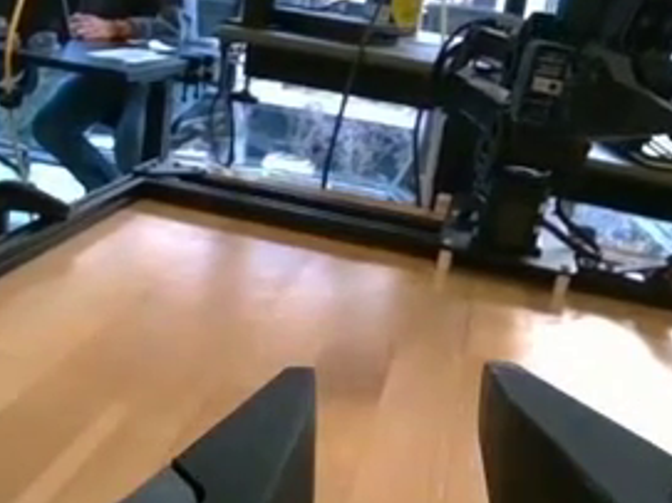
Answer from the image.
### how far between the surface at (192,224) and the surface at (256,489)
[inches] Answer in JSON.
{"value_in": 27.6}

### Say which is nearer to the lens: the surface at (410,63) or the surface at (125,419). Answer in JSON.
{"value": "surface at (125,419)"}

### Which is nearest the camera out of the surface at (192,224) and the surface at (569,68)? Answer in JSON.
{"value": "surface at (569,68)"}

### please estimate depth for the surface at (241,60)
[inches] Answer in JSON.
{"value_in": 46.8}

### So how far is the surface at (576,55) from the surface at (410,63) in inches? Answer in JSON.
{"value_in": 19.7}

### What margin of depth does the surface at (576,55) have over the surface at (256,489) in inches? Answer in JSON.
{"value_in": 19.9}

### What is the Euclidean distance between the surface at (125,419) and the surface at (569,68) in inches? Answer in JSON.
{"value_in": 15.4}

